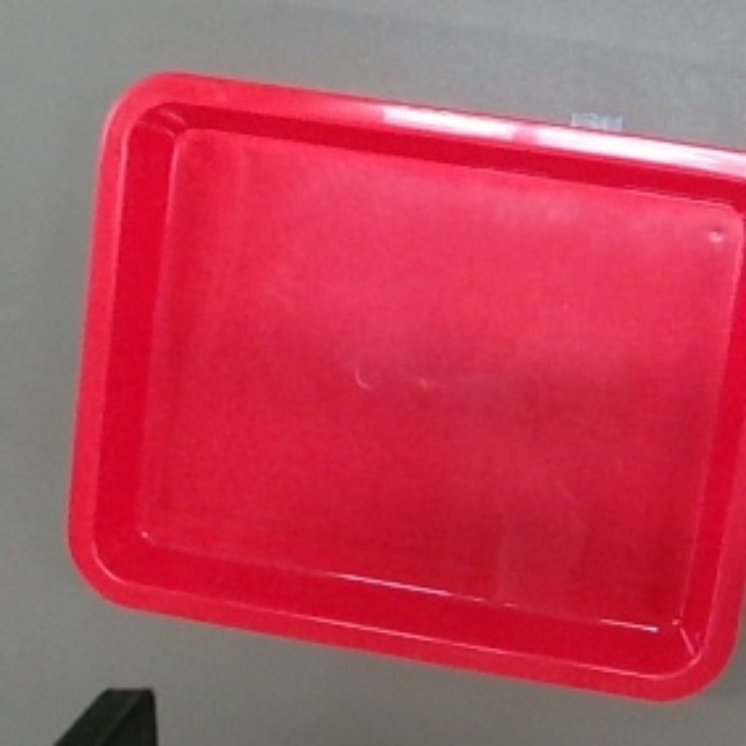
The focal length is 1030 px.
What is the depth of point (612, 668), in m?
0.491
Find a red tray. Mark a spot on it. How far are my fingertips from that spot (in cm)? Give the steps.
Where the fingertips would meet: at (460, 714), depth ≈ 16.4 cm
Red tray: at (430, 396), depth ≈ 51.0 cm
Forward = object depth - fingertip depth = 51.0 - 16.4 = 34.6 cm
Right of the fingertips ≈ -3.6 cm
Down from the fingertips ≈ -2.8 cm
Total distance = √(forward² + right² + down²) = √(34.6² + (-3.6)² + (-2.8)²) = 34.9 cm
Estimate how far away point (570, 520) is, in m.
0.512
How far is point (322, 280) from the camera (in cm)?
50.8
